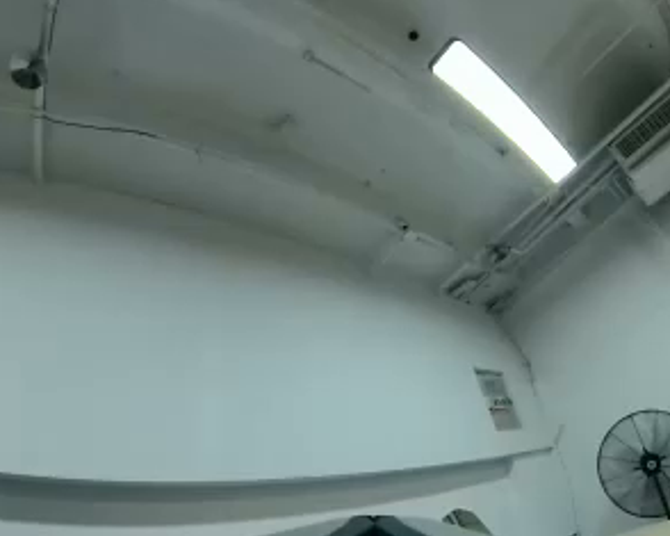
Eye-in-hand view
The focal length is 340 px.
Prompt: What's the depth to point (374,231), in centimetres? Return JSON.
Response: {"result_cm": 265.7}

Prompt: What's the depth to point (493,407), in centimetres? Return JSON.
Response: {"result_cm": 244.1}

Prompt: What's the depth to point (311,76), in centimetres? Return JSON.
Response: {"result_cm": 205.6}

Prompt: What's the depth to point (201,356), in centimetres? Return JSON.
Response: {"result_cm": 159.1}

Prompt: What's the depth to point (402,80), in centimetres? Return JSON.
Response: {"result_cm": 209.1}

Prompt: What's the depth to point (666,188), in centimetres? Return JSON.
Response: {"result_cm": 217.0}

